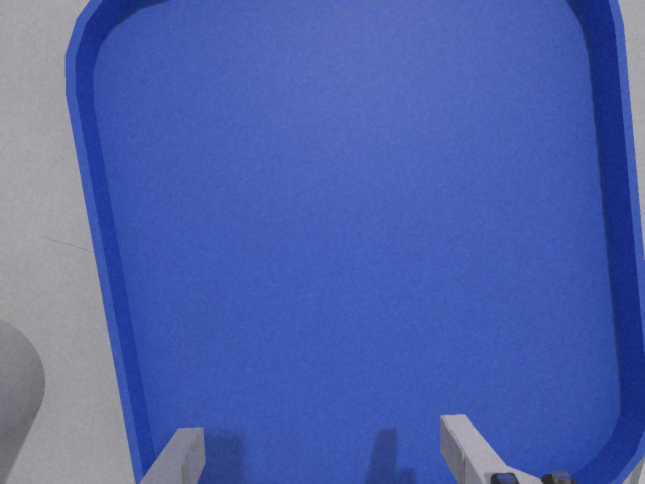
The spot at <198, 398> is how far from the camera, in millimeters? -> around 224 mm
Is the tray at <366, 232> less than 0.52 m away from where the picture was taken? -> yes
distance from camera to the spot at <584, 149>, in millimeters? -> around 226 mm
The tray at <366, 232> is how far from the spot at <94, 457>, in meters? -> around 0.179 m
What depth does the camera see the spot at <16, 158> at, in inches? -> around 8.4 in
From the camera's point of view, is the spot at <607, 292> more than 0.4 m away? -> no
